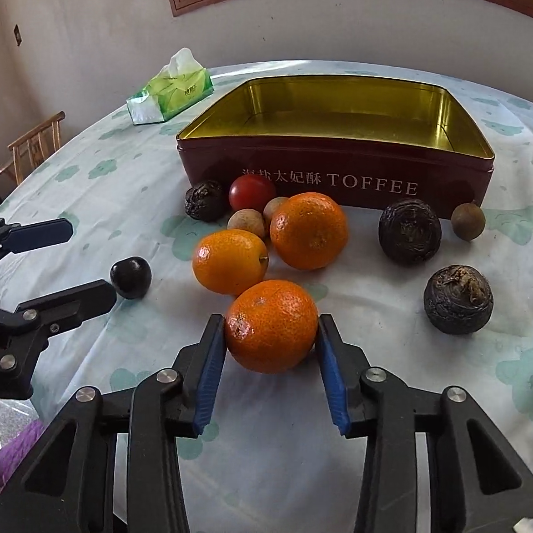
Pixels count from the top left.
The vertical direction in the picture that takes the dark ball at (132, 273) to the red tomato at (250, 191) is up.
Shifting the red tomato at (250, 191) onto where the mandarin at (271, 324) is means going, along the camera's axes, 1.3 cm to the right, 6.6 cm down and 7.6 cm back.
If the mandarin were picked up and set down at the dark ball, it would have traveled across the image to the left.
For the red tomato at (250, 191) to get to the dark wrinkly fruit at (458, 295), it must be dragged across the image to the right.
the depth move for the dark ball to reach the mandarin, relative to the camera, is closer
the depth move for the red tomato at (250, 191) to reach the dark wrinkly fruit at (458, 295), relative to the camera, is closer
